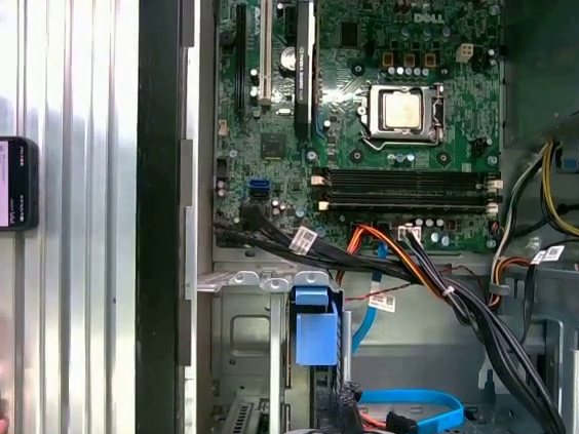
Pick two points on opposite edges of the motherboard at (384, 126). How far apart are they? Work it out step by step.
Real size ≈ 24.1 cm
Endpoints: (218, 126), (499, 126)
Size in the image = 499 - 218 = 281 px
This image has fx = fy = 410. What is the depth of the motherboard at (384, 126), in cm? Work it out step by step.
Distance = focal length * real size / size in the image = 410 * 24.1 / 281 = 35.2 cm
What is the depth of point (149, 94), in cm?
18.5
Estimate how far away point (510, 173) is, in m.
0.36
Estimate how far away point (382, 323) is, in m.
0.37
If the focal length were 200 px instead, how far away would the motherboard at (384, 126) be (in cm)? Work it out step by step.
Distance = focal length * real size / size in the image = 200 * 24.1 / 281 = 17.2 cm
